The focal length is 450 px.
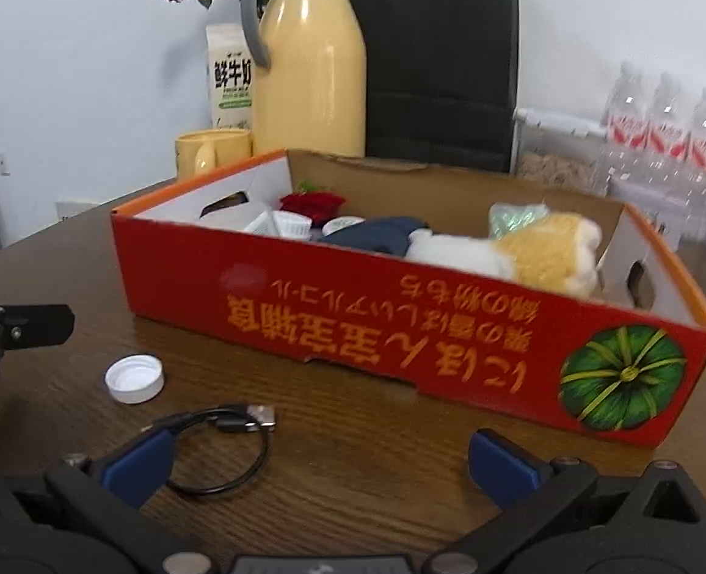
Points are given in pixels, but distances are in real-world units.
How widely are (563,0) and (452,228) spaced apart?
43.6 cm

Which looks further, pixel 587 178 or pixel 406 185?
pixel 587 178

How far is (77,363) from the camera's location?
0.752ft

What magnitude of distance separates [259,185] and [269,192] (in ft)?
0.061

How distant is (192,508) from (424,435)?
0.105 meters

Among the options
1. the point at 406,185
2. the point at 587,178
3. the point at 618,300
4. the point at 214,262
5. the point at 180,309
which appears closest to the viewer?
the point at 214,262

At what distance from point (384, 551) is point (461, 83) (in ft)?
1.776

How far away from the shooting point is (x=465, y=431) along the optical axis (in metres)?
0.197

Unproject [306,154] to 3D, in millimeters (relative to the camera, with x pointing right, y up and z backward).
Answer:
(-44, 130, -432)

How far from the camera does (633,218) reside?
1.021 ft

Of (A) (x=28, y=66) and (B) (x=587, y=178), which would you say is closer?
(B) (x=587, y=178)

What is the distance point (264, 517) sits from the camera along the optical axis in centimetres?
15.2

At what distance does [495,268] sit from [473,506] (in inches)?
4.74

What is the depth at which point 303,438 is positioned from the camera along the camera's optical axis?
0.192 m

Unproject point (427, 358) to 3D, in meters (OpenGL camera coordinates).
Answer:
(0.035, -0.033, -0.207)

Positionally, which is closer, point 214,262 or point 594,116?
point 214,262

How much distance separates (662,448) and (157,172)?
104.2 centimetres

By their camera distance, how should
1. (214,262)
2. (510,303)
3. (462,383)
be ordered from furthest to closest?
1. (214,262)
2. (462,383)
3. (510,303)

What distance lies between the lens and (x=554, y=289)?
0.213 meters

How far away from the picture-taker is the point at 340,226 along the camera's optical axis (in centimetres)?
39.8

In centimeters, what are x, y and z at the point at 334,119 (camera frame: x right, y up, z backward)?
(-1.9, 19.4, -50.0)

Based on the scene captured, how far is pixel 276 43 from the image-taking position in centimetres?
45.4

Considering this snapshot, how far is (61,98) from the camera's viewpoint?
3.282 ft
